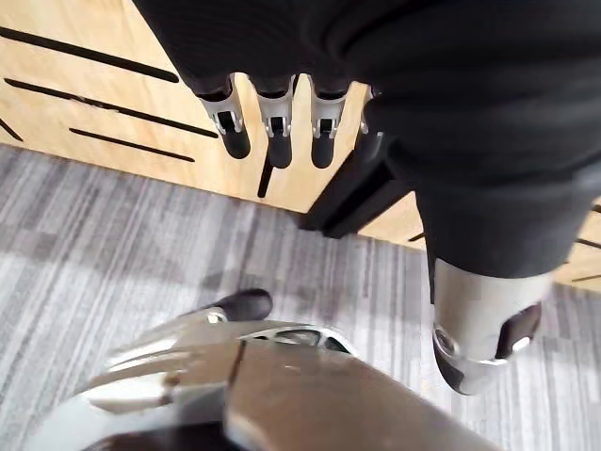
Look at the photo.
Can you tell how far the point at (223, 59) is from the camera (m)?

0.08 m

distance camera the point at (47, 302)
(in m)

0.56 m

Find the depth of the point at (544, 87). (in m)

0.05 m

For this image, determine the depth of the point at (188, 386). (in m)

0.13 m

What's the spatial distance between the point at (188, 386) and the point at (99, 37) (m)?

0.38 m

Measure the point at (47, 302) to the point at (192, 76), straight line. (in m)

0.69 m

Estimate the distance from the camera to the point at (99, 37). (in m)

0.32 m

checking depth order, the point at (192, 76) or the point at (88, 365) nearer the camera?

The point at (192, 76)

